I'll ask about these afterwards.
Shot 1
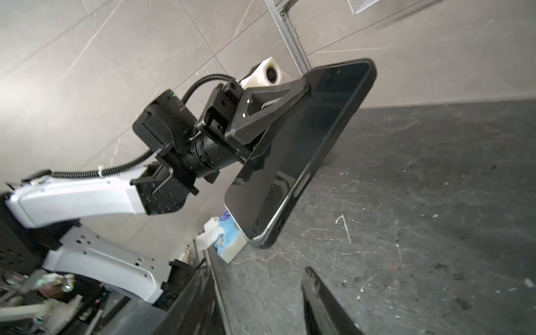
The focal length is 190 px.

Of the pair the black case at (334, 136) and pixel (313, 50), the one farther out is pixel (313, 50).
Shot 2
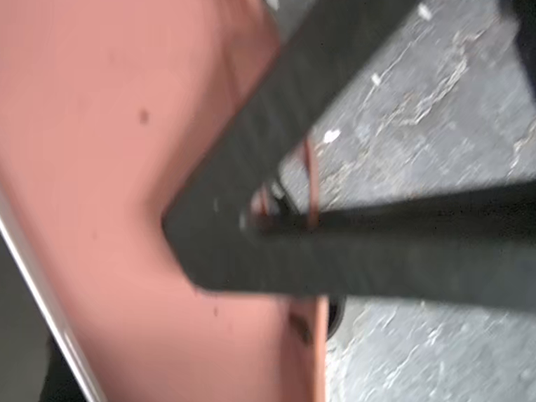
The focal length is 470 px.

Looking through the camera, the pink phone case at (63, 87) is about 8.1 cm away.
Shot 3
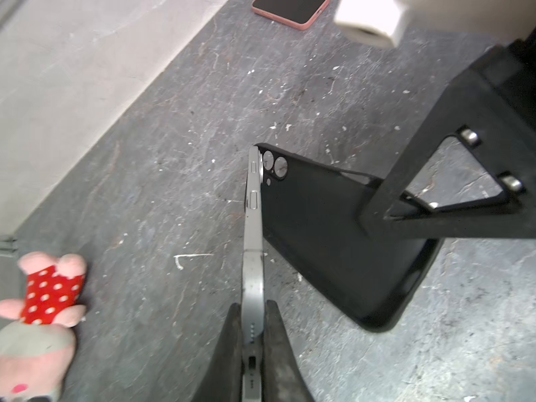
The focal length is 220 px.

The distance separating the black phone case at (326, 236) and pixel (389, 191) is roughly 4.8 cm.
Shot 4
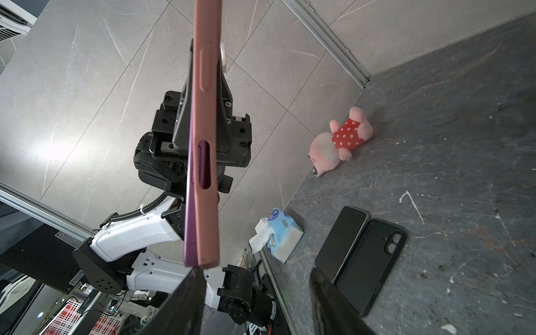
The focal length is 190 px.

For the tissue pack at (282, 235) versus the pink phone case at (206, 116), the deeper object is the tissue pack.
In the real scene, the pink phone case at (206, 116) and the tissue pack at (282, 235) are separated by 47.8 cm, point to point.
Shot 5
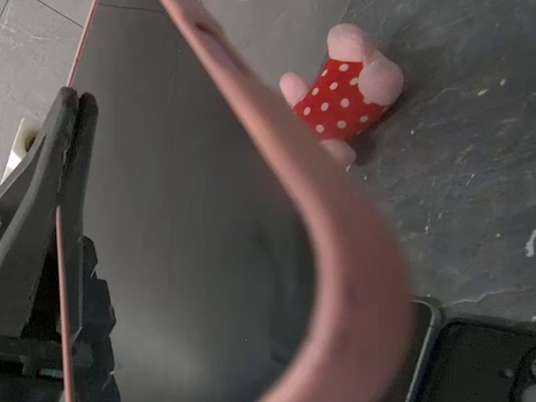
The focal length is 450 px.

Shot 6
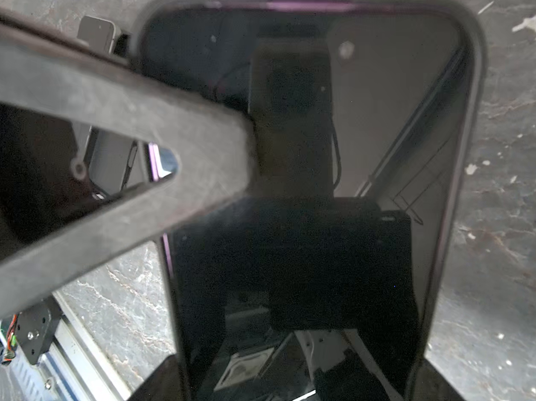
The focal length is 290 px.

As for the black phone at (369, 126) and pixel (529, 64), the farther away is pixel (529, 64).
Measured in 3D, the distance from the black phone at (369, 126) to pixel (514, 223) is 12.0 cm.
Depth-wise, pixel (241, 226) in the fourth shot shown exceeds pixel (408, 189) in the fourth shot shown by 39.9 cm.
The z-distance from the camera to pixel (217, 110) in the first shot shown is 19.2 cm.
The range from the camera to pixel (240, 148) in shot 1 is 19.3 cm.
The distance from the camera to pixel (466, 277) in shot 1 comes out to 24.8 cm.
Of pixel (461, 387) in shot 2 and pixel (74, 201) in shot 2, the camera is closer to pixel (74, 201) in shot 2.
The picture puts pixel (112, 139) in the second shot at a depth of 8.1 cm.
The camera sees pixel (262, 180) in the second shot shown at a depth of 7.2 cm.
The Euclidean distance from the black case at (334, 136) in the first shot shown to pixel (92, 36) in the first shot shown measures 70.1 cm.
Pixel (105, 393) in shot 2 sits 9.3 cm from the camera.
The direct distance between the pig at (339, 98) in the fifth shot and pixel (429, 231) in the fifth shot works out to 15.4 cm.
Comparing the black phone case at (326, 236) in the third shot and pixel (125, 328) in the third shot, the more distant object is pixel (125, 328) in the third shot.
